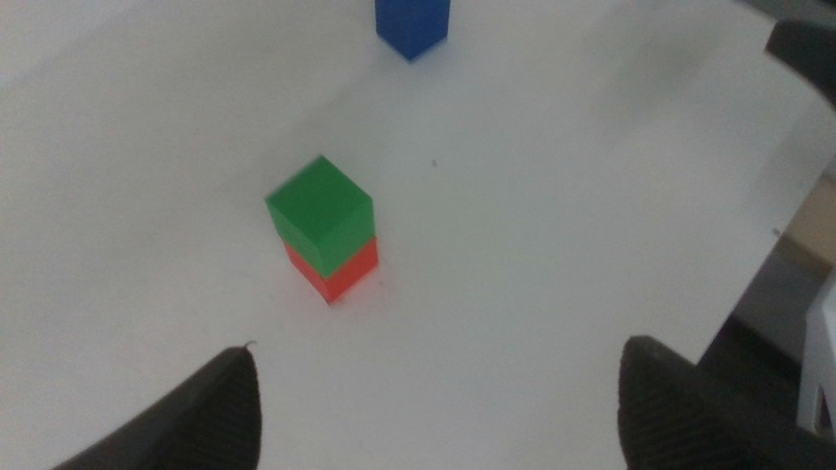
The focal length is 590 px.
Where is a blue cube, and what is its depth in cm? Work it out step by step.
Location: (413, 20)
Edges: (376, 30), (447, 30)
Size in the image = 447 - 376 = 71 px
Physical size ~ 6.7 cm
Distance = focal length * physical size / size in the image = 590 * 6.7 / 71 = 55.7 cm
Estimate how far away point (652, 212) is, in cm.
49.4
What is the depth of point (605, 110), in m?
0.542
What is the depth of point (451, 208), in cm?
49.4
